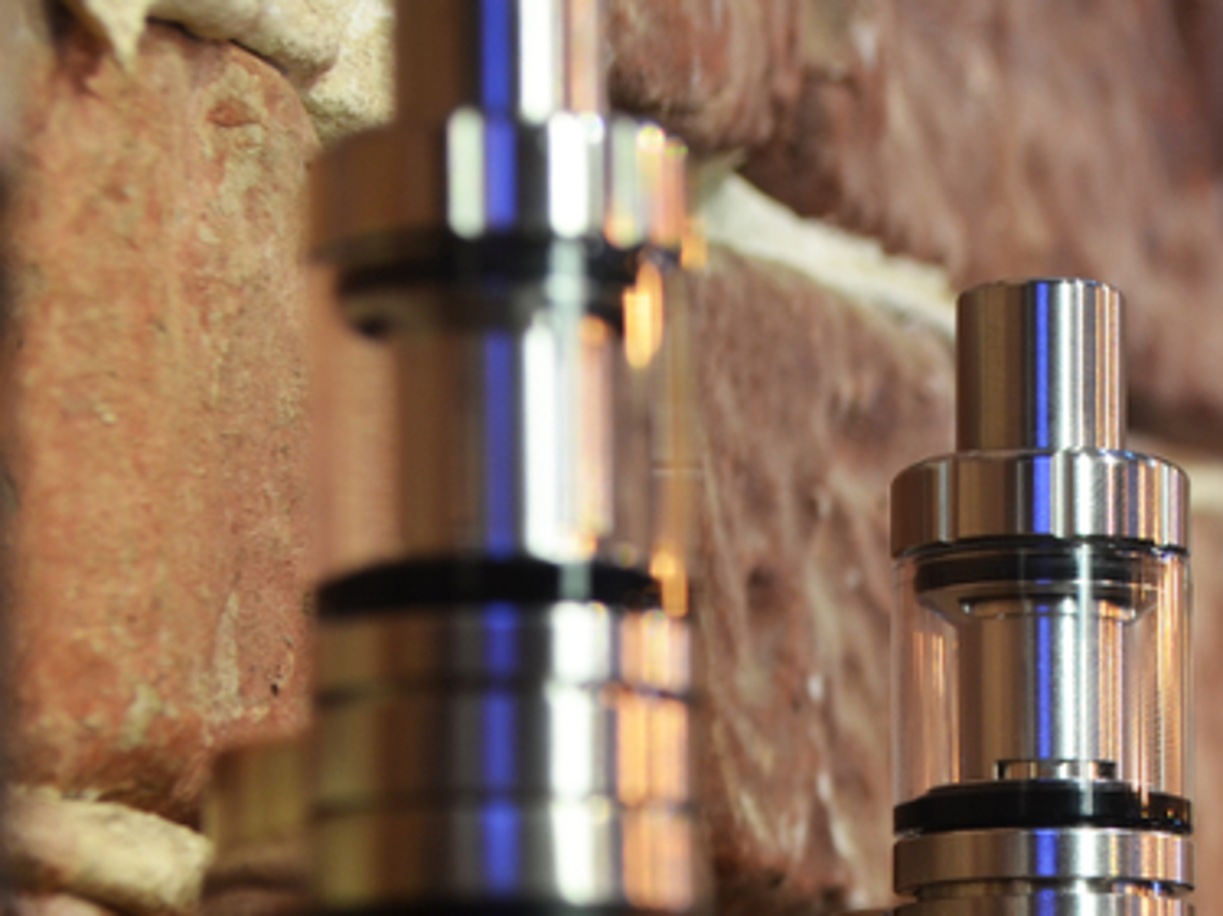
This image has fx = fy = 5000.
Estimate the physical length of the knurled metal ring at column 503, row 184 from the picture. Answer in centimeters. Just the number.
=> 2.3
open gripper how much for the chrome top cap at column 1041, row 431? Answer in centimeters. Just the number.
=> 2.1
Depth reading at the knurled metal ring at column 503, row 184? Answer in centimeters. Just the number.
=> 30.4
